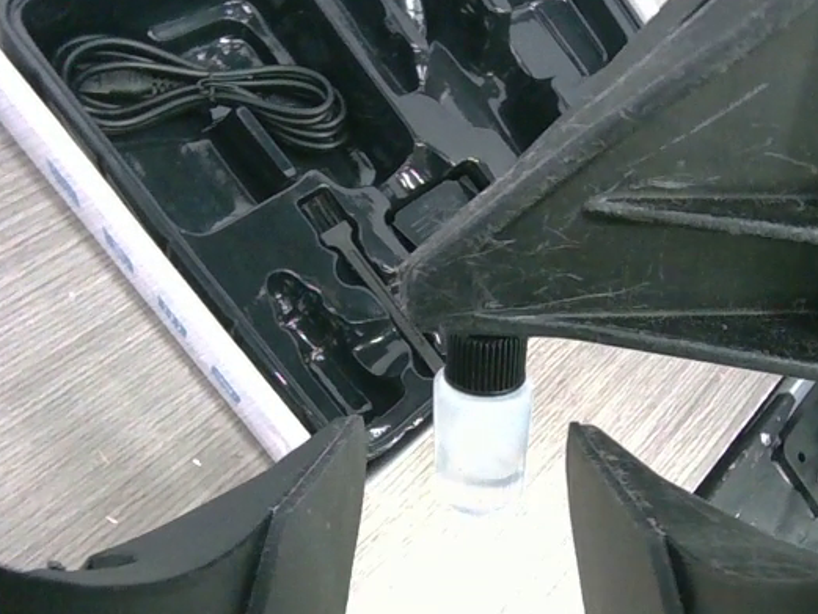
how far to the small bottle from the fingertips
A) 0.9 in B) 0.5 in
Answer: A)
